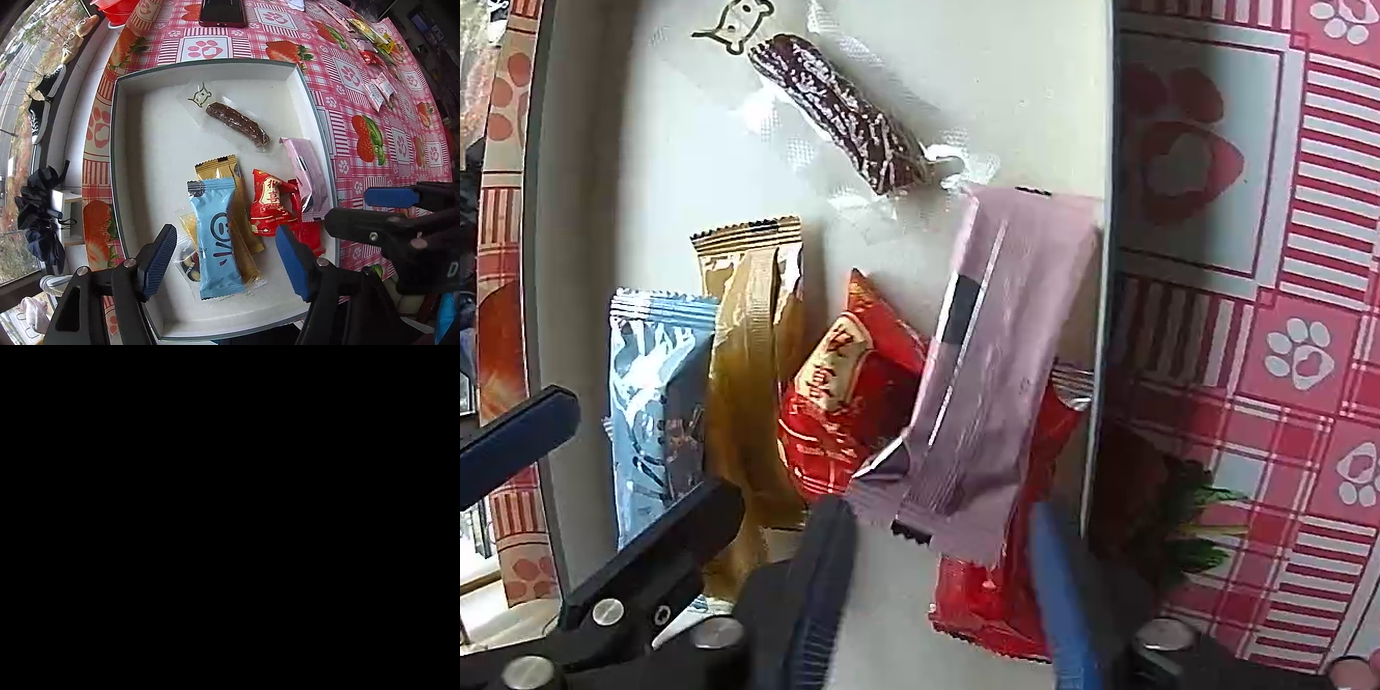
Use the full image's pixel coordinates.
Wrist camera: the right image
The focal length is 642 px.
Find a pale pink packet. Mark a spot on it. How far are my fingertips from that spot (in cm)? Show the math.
Where the fingertips would meet: pixel (947, 524), depth ~ 12.9 cm
Pale pink packet: pixel (998, 354), depth ~ 13.9 cm
Forward = object depth - fingertip depth = 13.9 - 12.9 = 1.0 cm
Right of the fingertips ~ 1.1 cm
Down from the fingertips ~ -3.5 cm
Straight-line distance = sqrt(forward**2 + right**2 + down**2) = sqrt(1.0**2 + 1.1**2 + (-3.5)**2) = 3.8 cm
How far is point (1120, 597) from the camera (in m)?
0.09
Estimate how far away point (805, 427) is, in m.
0.17
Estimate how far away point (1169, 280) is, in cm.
15.8
